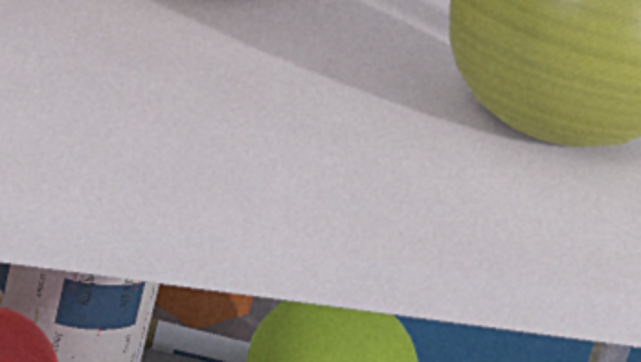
So is point <449, 265> further from the camera than 24 centimeters, would you say? Reply YES or NO.
YES
Point <324, 289> from point <56, 22>, distance? Reply in plain English.
Approximately 13.1 centimeters.
At what distance from the camera does point <15, 307> appear? Reply in plain English.
Maybe 75.1 centimeters.
